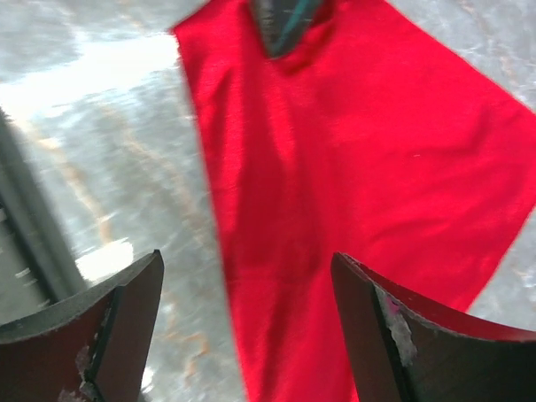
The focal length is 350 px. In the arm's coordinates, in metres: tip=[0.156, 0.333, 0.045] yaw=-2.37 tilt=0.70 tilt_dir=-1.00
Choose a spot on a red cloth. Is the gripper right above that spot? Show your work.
Red cloth: pixel (365, 145)
Where the gripper would land: (236, 241)
Gap right in the image ≈ 0.069 m
Gap up in the image ≈ 0.050 m
Image right, in the arm's axes = (cos(yaw), sin(yaw)) = (cos(-2.37), sin(-2.37)) = (-0.717, -0.697)
Image up, in the arm's axes = (-sin(yaw), cos(yaw)) = (0.697, -0.717)
Move = gap right × image right + gap up × image up = 0.069 × (-0.717, -0.697) + 0.050 × (0.697, -0.717) = (-0.015, -0.084) m
Target = tip + move = (0.156, 0.333) + (-0.015, -0.084) = (0.141, 0.249) m
Length of the move = √((-0.015)² + (-0.084)²) = 0.085 m
Lined up (within 0.02 m)? 0.085 ≥ 0.02, so no
